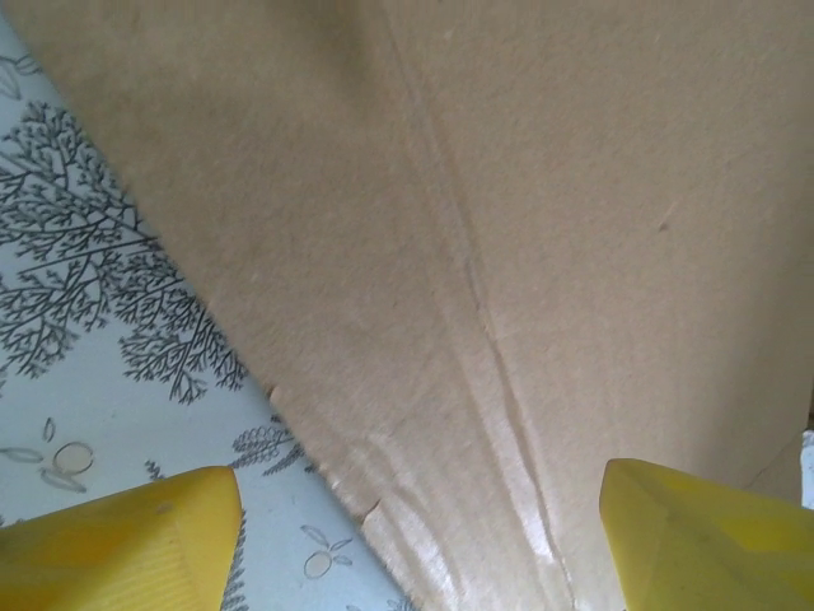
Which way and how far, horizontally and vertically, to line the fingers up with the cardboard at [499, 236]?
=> 2.8 cm right and 2.0 cm up, then it's aligned.
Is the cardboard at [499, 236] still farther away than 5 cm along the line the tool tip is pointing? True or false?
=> True.
